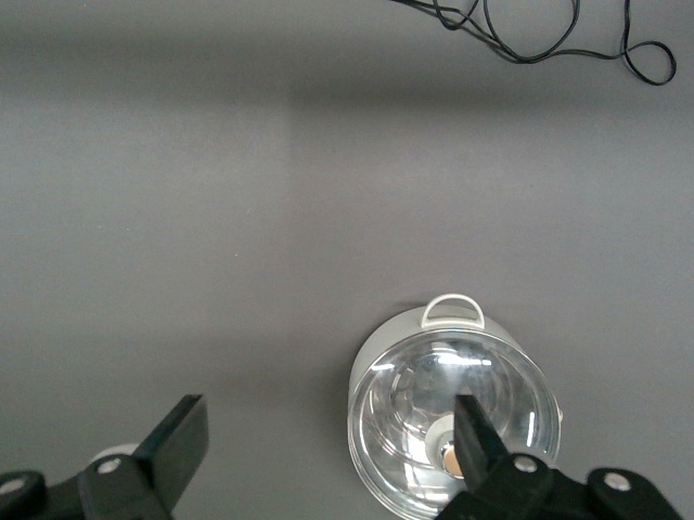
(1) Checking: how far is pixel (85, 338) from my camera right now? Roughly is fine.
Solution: Approx. 62 cm
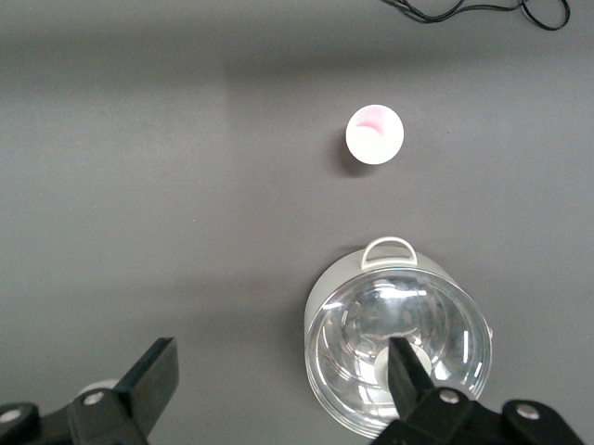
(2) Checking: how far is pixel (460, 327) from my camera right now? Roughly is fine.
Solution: Approx. 51 cm
